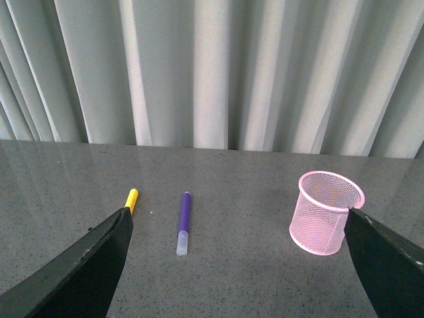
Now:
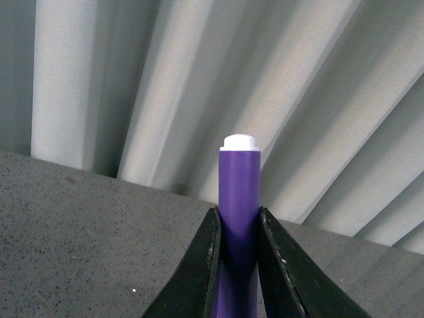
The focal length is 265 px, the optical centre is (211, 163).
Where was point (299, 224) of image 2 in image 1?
[365, 156]
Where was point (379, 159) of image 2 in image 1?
[413, 96]
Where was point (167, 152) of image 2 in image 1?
[268, 127]
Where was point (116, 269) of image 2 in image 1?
[262, 185]
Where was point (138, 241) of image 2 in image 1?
[267, 174]
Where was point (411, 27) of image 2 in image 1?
[402, 12]
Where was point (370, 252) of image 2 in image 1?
out of view
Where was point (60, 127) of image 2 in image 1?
[212, 128]
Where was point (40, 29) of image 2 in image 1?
[200, 83]
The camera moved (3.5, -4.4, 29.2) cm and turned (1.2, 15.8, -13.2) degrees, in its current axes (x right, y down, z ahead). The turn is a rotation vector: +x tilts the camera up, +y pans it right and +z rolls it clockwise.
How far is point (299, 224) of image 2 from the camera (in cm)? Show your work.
In image 1: (365, 156)
Lens distortion: small
Without the rotation = (365, 156) rotated by (-1.2, -15.8, 13.2) degrees = (277, 186)
Shift in y = 186 - 224 = -38 px
Pixels from centre = 186 - 163 = 23 px
Depth = (focal length · move down - pixels from centre · move ahead) / shift = (265 · (-4.4) - 23 · 29.2) / (-38) = (-1166 - 671.6) / (-38) = -1837.6 / (-38) = 48.4 cm
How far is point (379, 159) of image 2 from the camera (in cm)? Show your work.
In image 1: (413, 96)
Lens distortion: small
Without the rotation = (413, 96) rotated by (-1.2, -15.8, 13.2) degrees = (323, 144)
Shift in x = 323 - 379 = -56 px
Pixels from centre = 323 - 211 = 112 px
Depth = (focal length · move right - pixels from centre · move ahead) / shift = (265 · 3.5 - 112 · 29.2) / (-56) = (927.5 - 3270.4) / (-56) = -2342.9 / (-56) = 41.8 cm
